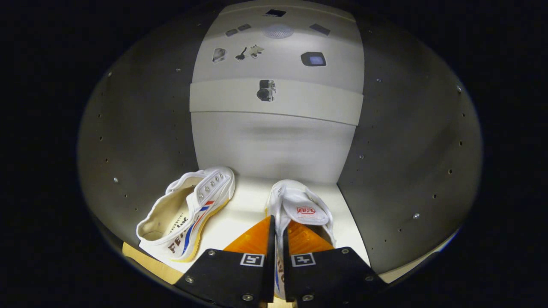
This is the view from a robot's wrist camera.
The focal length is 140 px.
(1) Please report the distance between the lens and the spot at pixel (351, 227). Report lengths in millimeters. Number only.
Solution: 179
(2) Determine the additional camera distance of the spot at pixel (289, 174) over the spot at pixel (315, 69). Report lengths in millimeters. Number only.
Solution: 97
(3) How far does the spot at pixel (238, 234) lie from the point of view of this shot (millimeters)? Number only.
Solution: 167
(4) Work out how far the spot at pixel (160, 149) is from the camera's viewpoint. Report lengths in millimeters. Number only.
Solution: 169
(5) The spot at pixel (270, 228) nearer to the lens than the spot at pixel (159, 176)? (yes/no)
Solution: Yes.
